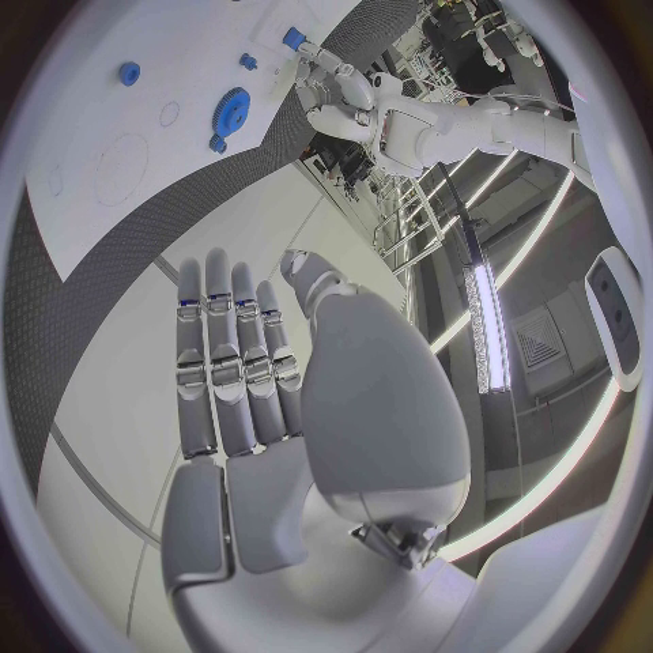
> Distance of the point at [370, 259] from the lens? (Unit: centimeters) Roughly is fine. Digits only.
115
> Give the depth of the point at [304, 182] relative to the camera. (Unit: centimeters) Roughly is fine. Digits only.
98
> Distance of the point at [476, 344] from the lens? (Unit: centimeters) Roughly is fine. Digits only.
45
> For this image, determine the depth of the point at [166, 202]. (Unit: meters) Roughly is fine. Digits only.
0.18
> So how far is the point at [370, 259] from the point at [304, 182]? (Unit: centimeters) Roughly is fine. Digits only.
58
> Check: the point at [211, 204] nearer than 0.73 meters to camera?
Yes
